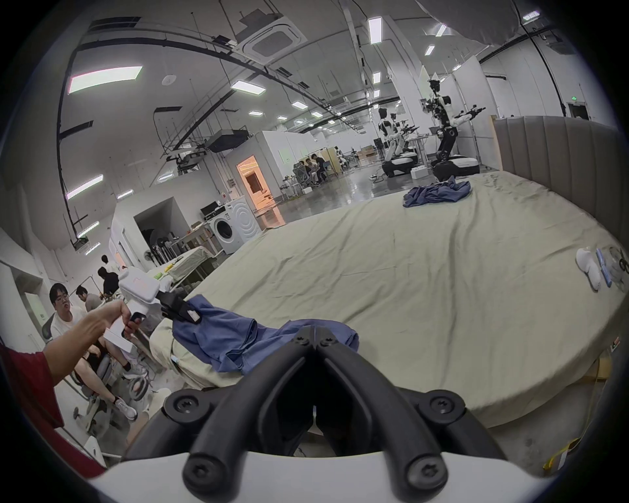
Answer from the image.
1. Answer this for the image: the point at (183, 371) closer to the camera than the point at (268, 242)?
yes
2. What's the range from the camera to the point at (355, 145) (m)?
approx. 6.861m
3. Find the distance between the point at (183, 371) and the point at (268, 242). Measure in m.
approx. 0.870m
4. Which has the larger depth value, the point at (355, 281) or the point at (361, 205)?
the point at (361, 205)
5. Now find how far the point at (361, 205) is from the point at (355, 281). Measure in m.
approx. 0.727m
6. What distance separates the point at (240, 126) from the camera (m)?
approx. 6.434m
